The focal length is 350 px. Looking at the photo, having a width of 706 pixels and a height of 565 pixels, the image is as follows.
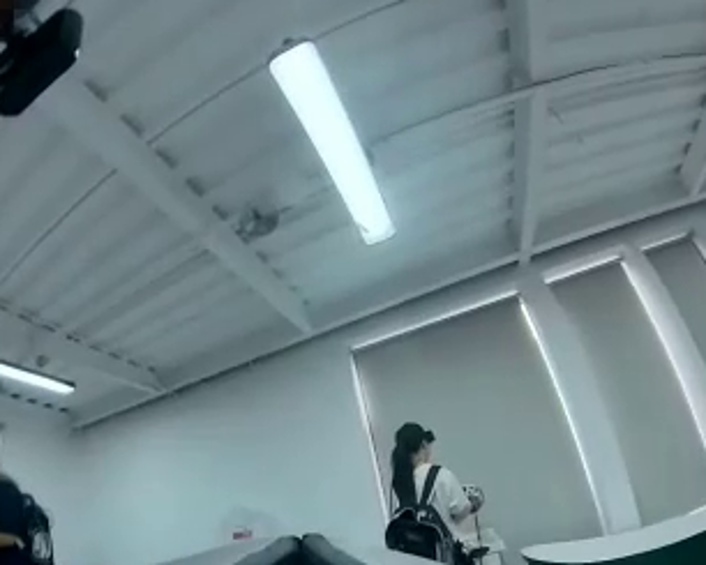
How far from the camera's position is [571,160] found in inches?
107.54

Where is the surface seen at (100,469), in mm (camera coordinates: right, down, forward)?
(-3654, 2610, 3744)

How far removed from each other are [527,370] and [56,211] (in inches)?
156.95

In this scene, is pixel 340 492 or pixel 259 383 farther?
pixel 259 383

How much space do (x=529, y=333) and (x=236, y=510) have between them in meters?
3.466

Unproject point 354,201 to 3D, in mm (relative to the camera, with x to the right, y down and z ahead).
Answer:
(11, -465, 2039)

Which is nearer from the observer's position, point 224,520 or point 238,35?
point 238,35

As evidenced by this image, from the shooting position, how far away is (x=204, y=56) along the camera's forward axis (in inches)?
62.98

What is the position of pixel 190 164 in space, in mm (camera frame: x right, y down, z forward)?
(-981, -768, 2032)

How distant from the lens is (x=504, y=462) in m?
2.703

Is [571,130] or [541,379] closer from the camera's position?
[571,130]

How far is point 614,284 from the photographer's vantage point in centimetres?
311.1

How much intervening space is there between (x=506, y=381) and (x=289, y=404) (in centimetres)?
216.9

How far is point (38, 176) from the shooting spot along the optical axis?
5.505ft

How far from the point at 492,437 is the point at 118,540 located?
4.744 meters

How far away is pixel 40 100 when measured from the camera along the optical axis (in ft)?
3.946

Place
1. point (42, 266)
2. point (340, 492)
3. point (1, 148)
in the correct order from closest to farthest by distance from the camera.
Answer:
point (1, 148) < point (42, 266) < point (340, 492)

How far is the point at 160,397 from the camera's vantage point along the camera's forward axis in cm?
401.9

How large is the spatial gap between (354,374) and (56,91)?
3.215m

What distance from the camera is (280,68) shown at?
138.1cm

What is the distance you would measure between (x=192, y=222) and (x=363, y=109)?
1248mm

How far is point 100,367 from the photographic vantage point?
10.140ft

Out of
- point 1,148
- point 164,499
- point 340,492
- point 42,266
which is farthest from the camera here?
point 164,499
